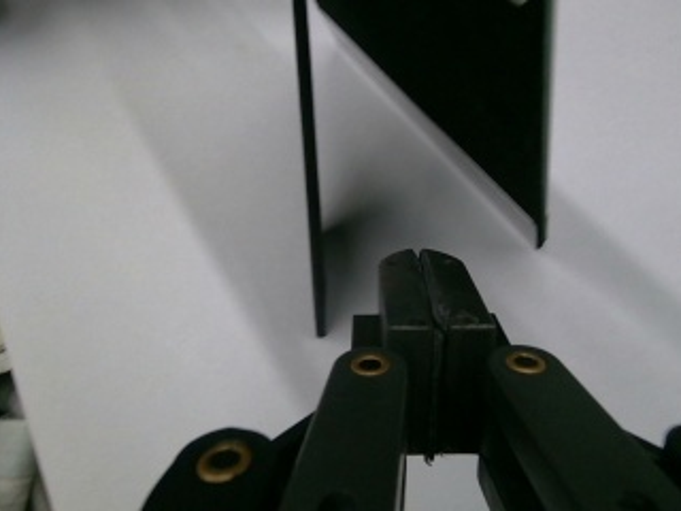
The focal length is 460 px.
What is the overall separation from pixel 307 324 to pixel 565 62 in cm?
17.8

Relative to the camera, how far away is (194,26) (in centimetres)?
27.2

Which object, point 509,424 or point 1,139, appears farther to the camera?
point 1,139

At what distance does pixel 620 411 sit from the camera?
15.4 cm

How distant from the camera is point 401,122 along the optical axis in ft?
0.722

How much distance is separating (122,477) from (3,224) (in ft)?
0.458

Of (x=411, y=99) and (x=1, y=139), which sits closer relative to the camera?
(x=411, y=99)

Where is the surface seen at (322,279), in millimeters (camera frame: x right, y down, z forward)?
(-7, 10, 193)

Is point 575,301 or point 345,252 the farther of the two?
point 345,252

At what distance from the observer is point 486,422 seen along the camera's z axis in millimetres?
74

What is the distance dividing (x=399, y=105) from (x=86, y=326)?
17.2cm

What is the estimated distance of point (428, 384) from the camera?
0.079 m

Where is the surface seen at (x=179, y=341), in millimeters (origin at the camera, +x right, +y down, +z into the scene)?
(-65, 35, 193)

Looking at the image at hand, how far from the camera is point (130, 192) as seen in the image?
23.0 centimetres

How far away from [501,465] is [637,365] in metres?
0.123

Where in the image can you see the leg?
(460, 96)

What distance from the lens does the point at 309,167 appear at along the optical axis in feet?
0.712

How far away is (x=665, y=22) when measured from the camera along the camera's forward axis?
22.0cm
